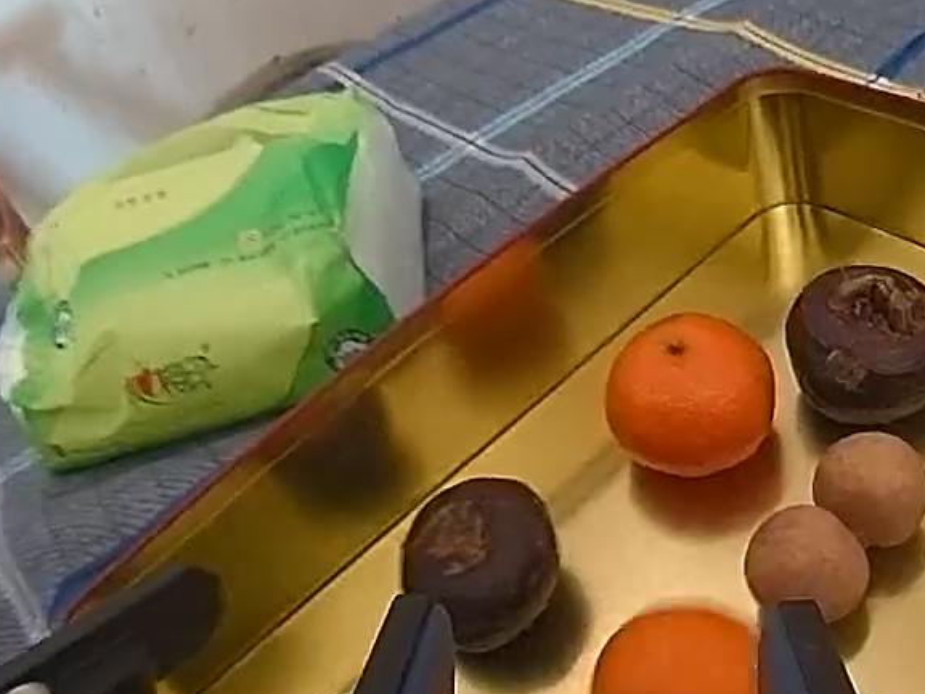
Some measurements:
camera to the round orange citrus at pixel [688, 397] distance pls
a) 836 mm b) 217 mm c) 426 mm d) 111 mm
b)
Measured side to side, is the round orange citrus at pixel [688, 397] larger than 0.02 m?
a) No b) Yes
b)
